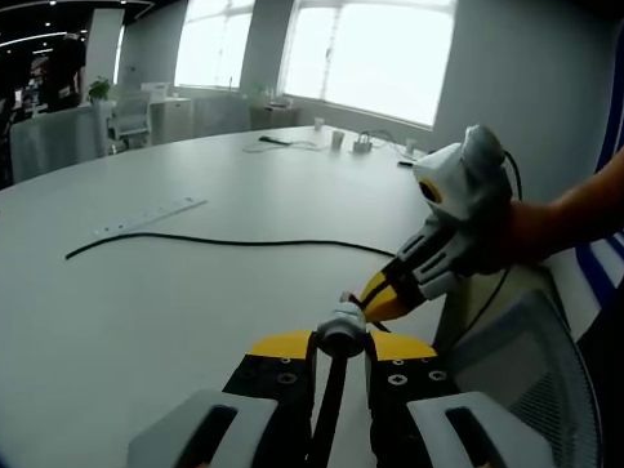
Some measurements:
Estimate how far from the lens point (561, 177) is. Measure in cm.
Roughly 158 cm
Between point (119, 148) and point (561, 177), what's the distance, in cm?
Roughly 487 cm
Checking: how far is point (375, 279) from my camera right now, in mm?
Roughly 270 mm
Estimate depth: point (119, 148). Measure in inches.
Roughly 109 in
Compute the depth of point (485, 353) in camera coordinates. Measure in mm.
Roughly 262 mm
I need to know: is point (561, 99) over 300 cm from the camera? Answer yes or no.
No
